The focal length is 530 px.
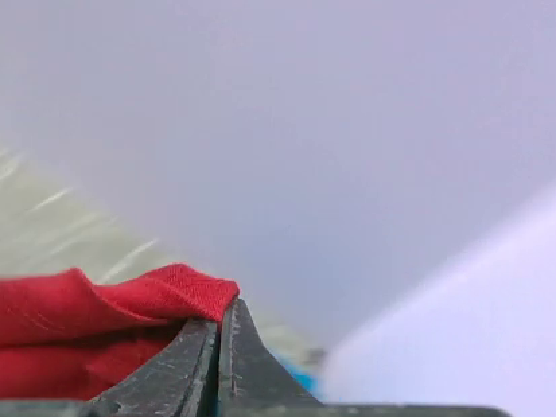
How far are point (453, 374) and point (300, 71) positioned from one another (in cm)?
38.4

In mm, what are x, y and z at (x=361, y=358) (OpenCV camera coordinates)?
(123, 222, 778)

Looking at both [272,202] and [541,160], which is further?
[272,202]

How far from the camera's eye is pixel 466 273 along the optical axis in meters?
0.677

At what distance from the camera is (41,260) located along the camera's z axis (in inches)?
28.51

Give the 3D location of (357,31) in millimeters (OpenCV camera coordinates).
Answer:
(85, -190, 591)

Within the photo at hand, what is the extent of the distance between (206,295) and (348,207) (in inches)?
23.77

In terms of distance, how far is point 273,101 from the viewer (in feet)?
2.153

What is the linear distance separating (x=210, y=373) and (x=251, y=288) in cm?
76.9

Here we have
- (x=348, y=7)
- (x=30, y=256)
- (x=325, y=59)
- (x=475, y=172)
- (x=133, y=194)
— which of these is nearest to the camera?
(x=348, y=7)

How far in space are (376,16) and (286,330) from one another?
526 millimetres

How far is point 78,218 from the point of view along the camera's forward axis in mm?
807

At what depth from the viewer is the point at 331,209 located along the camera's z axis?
2.410ft

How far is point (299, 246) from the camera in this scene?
0.785 meters

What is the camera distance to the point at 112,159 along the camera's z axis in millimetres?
753

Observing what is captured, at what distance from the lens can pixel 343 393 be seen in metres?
0.762

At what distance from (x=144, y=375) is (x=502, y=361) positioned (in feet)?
1.737

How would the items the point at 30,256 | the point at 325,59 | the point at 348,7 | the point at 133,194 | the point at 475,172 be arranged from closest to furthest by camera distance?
the point at 348,7 < the point at 325,59 < the point at 475,172 < the point at 30,256 < the point at 133,194

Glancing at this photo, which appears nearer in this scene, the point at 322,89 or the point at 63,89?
the point at 322,89

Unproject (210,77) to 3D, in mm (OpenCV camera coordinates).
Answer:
(-83, -159, 653)

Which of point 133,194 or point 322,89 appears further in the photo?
point 133,194

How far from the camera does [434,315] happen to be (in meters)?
0.686

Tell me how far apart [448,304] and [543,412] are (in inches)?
8.56
